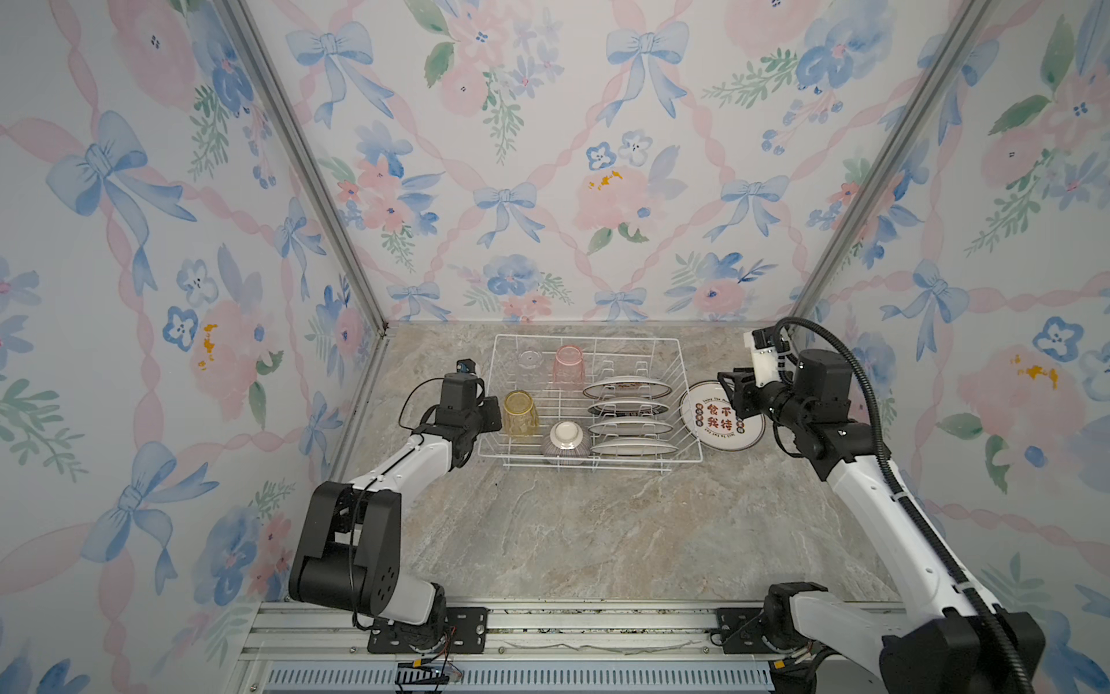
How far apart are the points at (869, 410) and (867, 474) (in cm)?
7.5
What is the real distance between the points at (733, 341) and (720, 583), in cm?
64.4
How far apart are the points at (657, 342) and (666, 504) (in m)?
0.46
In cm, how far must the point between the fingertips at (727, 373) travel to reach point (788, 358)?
14.7
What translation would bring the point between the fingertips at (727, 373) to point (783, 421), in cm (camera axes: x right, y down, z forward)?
2.8, 7.0, -14.6
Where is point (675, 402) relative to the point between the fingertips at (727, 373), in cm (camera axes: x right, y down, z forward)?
-4.6, 6.7, 19.0
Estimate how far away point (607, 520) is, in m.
0.88
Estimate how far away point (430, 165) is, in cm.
91.7
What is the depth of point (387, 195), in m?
0.97
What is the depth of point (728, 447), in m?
0.97
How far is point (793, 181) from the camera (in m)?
0.94
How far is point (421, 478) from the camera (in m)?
0.57
